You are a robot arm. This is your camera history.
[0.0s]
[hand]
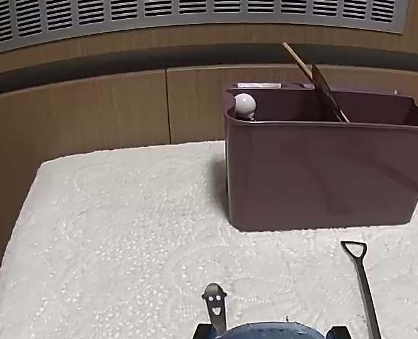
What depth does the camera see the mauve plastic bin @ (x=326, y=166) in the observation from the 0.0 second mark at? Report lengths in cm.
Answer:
29.8 centimeters
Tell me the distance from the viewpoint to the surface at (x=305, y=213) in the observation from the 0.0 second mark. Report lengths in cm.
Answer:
32.3 centimeters
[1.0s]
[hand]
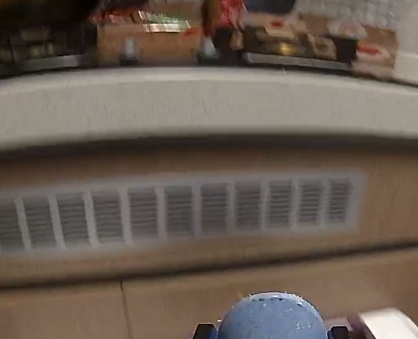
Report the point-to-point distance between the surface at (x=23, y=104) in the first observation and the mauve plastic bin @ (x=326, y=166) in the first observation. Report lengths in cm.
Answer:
36.3 centimeters
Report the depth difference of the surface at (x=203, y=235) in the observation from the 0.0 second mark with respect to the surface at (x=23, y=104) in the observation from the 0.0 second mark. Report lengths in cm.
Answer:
-11.1 centimeters
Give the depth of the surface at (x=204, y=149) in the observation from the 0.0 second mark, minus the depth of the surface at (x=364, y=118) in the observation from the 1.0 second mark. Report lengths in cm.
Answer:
8.0 centimeters
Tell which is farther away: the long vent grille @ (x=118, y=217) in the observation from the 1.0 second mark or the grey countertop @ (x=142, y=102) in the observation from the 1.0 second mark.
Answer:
The long vent grille
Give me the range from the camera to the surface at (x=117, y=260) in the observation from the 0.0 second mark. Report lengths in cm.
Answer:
30.8 centimeters
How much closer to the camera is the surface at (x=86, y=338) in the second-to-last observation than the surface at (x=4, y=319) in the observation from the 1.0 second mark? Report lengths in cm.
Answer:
15.7 centimeters
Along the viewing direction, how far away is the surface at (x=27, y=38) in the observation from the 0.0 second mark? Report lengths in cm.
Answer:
40.0 centimeters
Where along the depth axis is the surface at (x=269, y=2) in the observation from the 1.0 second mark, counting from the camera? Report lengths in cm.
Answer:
88.6 centimeters
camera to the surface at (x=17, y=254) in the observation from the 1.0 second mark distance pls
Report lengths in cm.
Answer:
37.9 centimeters
